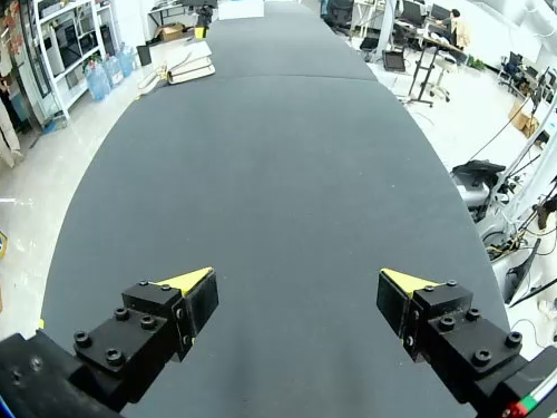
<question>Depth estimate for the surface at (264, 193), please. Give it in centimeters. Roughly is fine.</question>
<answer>~32 centimeters.</answer>
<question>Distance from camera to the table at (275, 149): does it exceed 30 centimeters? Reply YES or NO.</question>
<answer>YES.</answer>
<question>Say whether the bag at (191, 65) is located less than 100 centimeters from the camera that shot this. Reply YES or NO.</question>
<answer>YES.</answer>
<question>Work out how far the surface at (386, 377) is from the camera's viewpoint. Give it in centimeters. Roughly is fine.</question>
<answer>~18 centimeters.</answer>
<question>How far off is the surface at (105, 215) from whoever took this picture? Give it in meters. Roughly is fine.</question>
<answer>~0.30 meters.</answer>
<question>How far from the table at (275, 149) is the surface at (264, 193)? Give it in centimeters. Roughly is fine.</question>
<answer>~9 centimeters.</answer>
